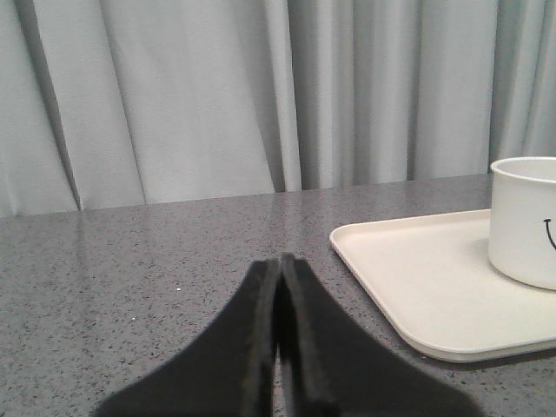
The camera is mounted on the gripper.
Hey, which is nearer the camera, the mug at pixel (x=525, y=217) or the plate at pixel (x=408, y=269)?
=> The mug
Looking at this photo, would you say the point at (x=35, y=337) is nearer to the camera than the point at (x=519, y=154)?
=> Yes
Between the point at (x=60, y=241) and the point at (x=415, y=135), which is further from where the shot was taken?
=> The point at (x=415, y=135)
Please estimate how far the plate at pixel (x=408, y=269) lies from the point at (x=62, y=176). Round it.
=> Approx. 47 centimeters
